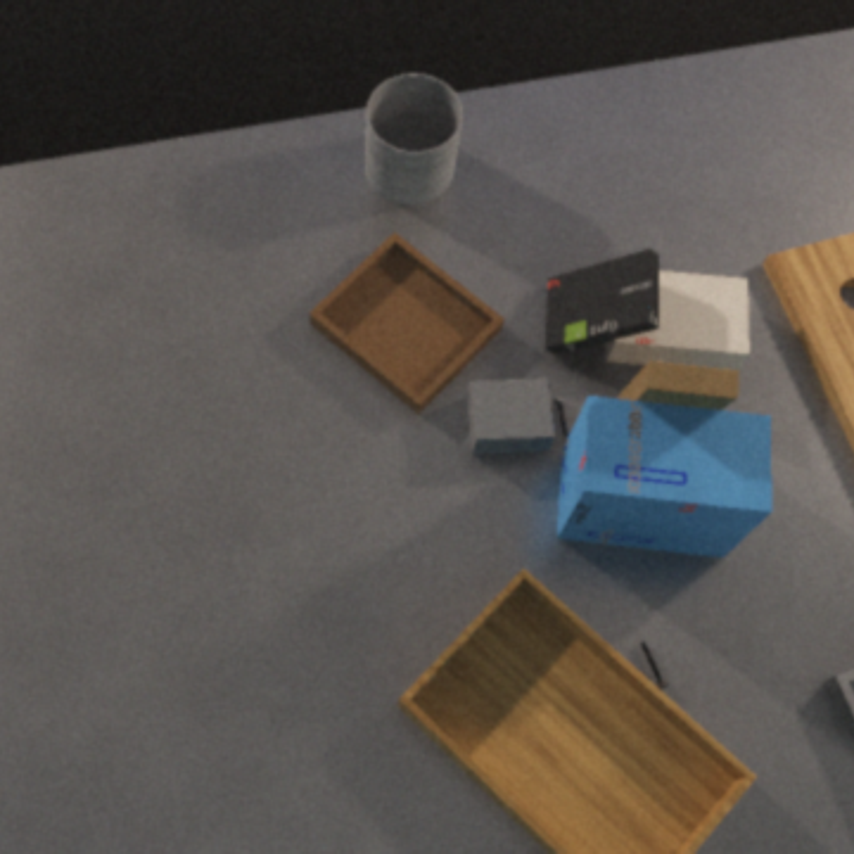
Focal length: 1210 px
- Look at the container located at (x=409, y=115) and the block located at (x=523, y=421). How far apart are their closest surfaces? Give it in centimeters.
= 15
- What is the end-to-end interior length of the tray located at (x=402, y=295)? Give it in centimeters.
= 9
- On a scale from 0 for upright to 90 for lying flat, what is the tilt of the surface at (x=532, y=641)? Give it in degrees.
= 90
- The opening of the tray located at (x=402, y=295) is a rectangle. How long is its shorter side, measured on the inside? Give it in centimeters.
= 8
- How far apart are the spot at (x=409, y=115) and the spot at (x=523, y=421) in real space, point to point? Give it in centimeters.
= 25
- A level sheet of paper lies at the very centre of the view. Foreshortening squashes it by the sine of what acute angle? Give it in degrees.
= 67
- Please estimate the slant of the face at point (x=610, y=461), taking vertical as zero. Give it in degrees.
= 90
